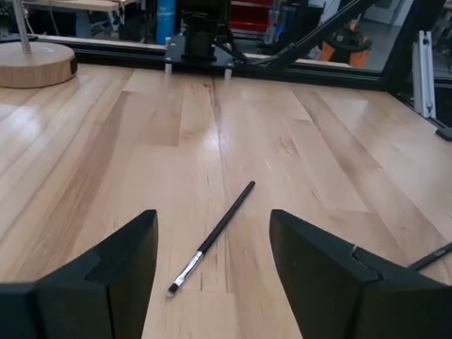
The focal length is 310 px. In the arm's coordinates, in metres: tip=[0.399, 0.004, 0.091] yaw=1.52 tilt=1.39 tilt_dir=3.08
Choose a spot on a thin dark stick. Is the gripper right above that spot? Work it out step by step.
Thin dark stick: at (224, 221)
Going straight down, the gripper lands: below the image
Gap right in the image: about 0.026 m
Gap up in the image: about 0.105 m
Image right, in the arm's axes = (cos(yaw), sin(yaw)) = (cos(1.52), sin(1.52)) = (0.051, 0.999)
Image up, in the arm's axes = (-sin(yaw), cos(yaw)) = (-0.999, 0.051)
Move = gap right * image right + gap up * image up = 0.026 * (0.051, 0.999) + 0.105 * (-0.999, 0.051) = (-0.104, 0.031) m
New position = tip + move = (0.399, 0.004) + (-0.104, 0.031) = (0.295, 0.035) m
Length of the move = sqrt((-0.104)^2 + 0.031^2) = 0.109 m
Lined up (within 0.02 m)? 0.109 >= 0.02, so no
